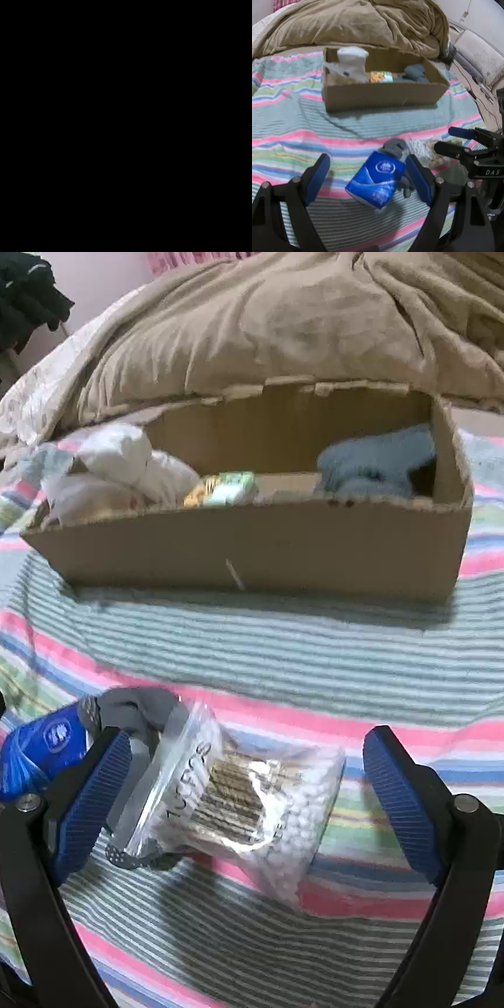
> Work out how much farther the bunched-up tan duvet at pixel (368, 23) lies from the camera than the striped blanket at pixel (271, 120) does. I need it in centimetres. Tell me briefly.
19.9 cm farther.
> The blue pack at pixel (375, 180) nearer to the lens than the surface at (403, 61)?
yep
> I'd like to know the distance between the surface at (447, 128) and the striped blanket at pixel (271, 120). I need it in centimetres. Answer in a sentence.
I get 37.0 cm.
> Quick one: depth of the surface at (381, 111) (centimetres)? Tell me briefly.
21.0 cm.
